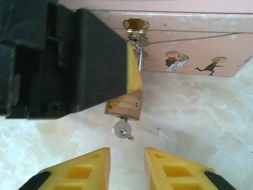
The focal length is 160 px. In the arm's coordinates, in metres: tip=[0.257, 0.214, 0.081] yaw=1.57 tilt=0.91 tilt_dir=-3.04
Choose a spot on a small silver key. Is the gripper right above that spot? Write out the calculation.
Small silver key: at (121, 129)
Going straight down, the gripper lands at: (136, 162)
Offset right in the picture: about -0.007 m
Offset up in the picture: about 0.022 m
Picture right, in the arm's axes = (cos(yaw), sin(yaw)) = (cos(1.57), sin(1.57)) = (0.001, 1.000)
Picture up, in the arm's axes = (-sin(yaw), cos(yaw)) = (-1.000, 0.001)
Move = offset right * picture right + offset up * picture up = -0.007 * (0.001, 1.000) + 0.022 * (-1.000, 0.001) = (-0.022, -0.007) m
New position = tip + move = (0.257, 0.214) + (-0.022, -0.007) = (0.235, 0.207) m
Length of the move = sqrt((-0.022)^2 + (-0.007)^2) = 0.023 m
Lined up (within 0.02 m)? 0.023 >= 0.02, so no
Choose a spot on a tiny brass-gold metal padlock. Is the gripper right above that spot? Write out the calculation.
Tiny brass-gold metal padlock: at (123, 105)
Going straight down, the gripper lands at: (136, 162)
Offset right in the picture: about -0.004 m
Offset up in the picture: about 0.039 m
Picture right, in the arm's axes = (cos(yaw), sin(yaw)) = (cos(1.57), sin(1.57)) = (0.001, 1.000)
Picture up, in the arm's axes = (-sin(yaw), cos(yaw)) = (-1.000, 0.001)
Move = offset right * picture right + offset up * picture up = -0.004 * (0.001, 1.000) + 0.039 * (-1.000, 0.001) = (-0.039, -0.004) m
New position = tip + move = (0.257, 0.214) + (-0.039, -0.004) = (0.218, 0.210) m
Length of the move = sqrt((-0.039)^2 + (-0.004)^2) = 0.039 m
Lined up (within 0.02 m)? 0.039 >= 0.02, so no
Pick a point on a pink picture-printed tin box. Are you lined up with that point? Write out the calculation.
Pink picture-printed tin box: at (205, 43)
Going straight down, the gripper lands at: (136, 162)
Offset right in the picture: about 0.072 m
Offset up in the picture: about 0.097 m
Picture right, in the arm's axes = (cos(yaw), sin(yaw)) = (cos(1.57), sin(1.57)) = (0.001, 1.000)
Picture up, in the arm's axes = (-sin(yaw), cos(yaw)) = (-1.000, 0.001)
Move = offset right * picture right + offset up * picture up = 0.072 * (0.001, 1.000) + 0.097 * (-1.000, 0.001) = (-0.097, 0.072) m
New position = tip + move = (0.257, 0.214) + (-0.097, 0.072) = (0.160, 0.286) m
Length of the move = sqrt((-0.097)^2 + 0.072^2) = 0.121 m
Lined up (within 0.02 m)? 0.121 >= 0.02, so no
